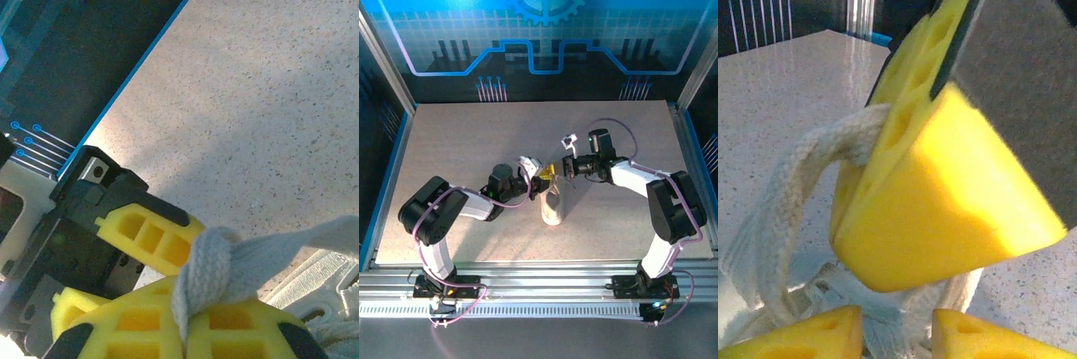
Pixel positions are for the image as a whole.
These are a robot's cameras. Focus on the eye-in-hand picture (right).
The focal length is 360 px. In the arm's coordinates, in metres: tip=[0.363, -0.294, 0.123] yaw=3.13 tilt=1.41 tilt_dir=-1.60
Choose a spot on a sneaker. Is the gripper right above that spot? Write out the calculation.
Sneaker: at (734, 308)
Where the gripper would land: (896, 328)
Offset right in the image ~ -0.064 m
Offset up in the image ~ 0.042 m
Image right, in the arm's axes = (cos(yaw), sin(yaw)) = (cos(3.13), sin(3.13)) = (-1.000, 0.012)
Image up, in the arm's axes = (-sin(yaw), cos(yaw)) = (-0.012, -1.000)
Move = offset right * image right + offset up * image up = -0.064 * (-1.000, 0.012) + 0.042 * (-0.012, -1.000) = (0.063, -0.043) m
Goal = tip + move = (0.363, -0.294) + (0.063, -0.043) = (0.426, -0.337) m
Length of the move = sqrt(0.063**2 + (-0.043)**2) = 0.076 m
Lined up (within 0.02 m)? 0.076 >= 0.02, so no
